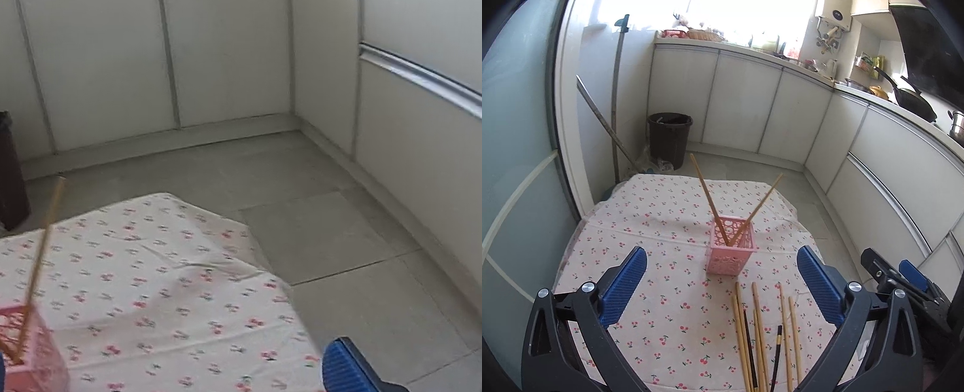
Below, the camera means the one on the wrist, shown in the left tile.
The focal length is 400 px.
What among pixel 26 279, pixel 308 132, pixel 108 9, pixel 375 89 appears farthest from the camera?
pixel 308 132

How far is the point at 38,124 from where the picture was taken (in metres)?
1.11

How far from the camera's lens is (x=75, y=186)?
1.17 m

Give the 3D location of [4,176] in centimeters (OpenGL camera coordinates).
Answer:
(-60.4, 6.2, -91.6)

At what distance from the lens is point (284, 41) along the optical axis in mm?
1235

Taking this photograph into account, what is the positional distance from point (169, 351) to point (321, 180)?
2.845 ft

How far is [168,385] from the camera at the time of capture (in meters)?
0.34

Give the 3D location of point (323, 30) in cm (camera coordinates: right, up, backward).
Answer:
(24.4, 45.6, -104.0)

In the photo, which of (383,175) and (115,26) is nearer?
(383,175)

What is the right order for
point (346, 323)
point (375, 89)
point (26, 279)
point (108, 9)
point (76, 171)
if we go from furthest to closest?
point (76, 171) → point (108, 9) → point (375, 89) → point (346, 323) → point (26, 279)

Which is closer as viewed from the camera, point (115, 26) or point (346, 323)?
point (346, 323)

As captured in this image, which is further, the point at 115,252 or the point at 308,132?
the point at 308,132

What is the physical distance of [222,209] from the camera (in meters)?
1.05

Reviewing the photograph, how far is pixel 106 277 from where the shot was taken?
0.46 m

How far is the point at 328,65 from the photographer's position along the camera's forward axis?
107.8cm

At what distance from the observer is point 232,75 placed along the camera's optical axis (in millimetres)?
1242

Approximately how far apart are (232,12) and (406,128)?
2.075ft

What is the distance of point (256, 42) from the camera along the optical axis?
3.966 ft

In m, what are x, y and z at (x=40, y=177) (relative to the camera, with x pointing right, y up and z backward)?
(-0.645, 0.072, -1.199)

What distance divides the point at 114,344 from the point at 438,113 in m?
0.69

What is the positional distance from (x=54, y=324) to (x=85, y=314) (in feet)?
0.12

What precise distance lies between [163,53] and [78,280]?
86.9 cm
